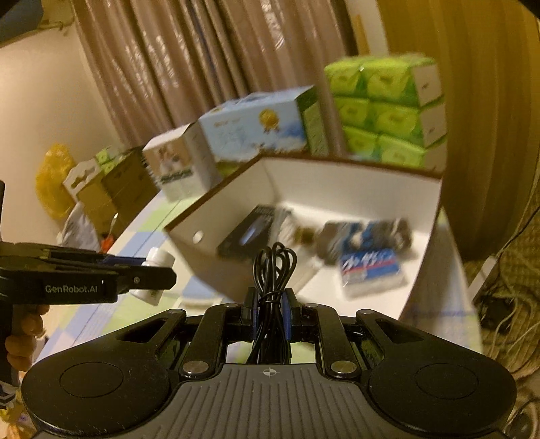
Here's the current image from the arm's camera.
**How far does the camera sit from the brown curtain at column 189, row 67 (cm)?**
122.6 cm

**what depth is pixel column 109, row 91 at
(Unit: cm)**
144.5 cm

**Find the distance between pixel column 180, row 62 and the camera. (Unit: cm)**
122.8 cm

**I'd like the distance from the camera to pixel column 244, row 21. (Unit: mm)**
1009 mm

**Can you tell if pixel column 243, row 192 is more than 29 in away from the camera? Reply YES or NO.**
NO

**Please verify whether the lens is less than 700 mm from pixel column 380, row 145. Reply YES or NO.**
YES

